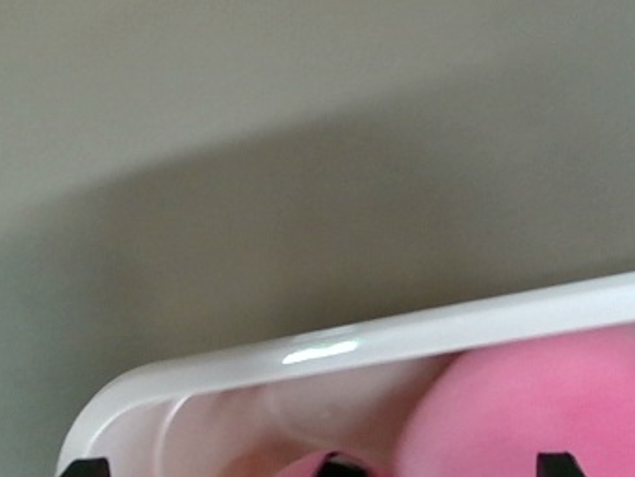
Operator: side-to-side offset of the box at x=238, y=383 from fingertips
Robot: 36 millimetres to the left
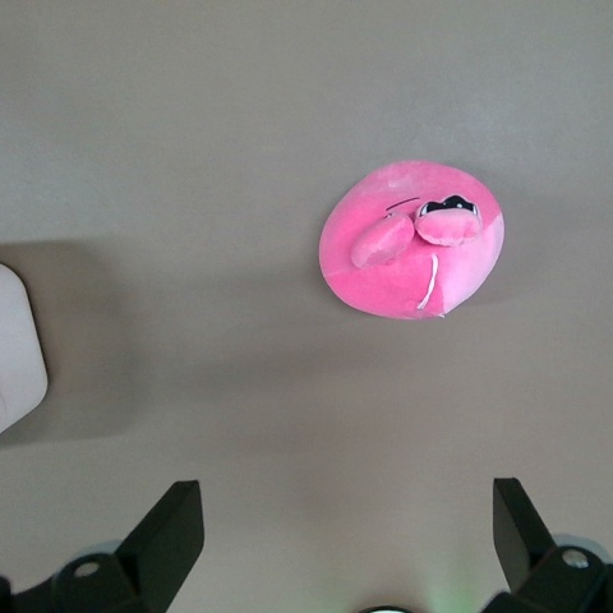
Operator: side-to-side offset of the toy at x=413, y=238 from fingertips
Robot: 41 millimetres to the right
